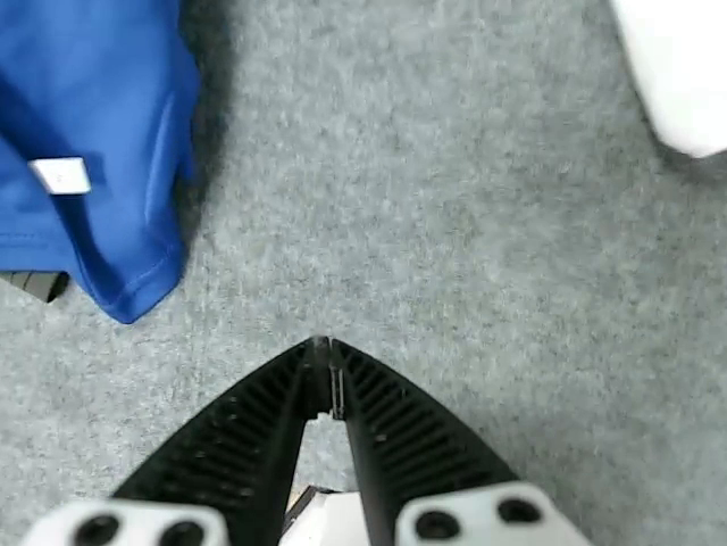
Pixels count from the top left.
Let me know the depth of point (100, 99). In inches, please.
7.7 inches
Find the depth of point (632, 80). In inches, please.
8.8 inches
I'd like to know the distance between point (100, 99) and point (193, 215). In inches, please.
2.5 inches
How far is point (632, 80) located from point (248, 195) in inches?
6.9 inches
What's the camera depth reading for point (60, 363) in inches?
9.9 inches
